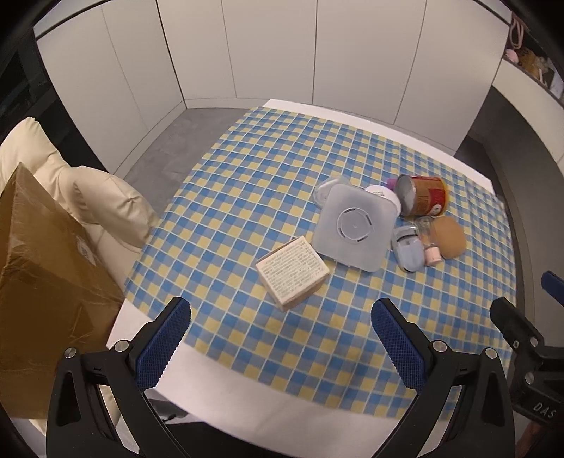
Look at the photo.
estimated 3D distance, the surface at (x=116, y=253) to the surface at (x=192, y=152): 33.9 in
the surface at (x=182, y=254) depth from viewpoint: 9.4 in
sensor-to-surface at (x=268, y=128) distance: 13.6 in
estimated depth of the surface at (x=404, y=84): 28.1 in
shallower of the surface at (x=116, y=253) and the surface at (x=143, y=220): The surface at (x=143, y=220)
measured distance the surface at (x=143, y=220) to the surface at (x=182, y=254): 3.1 in
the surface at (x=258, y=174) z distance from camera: 11.5 in
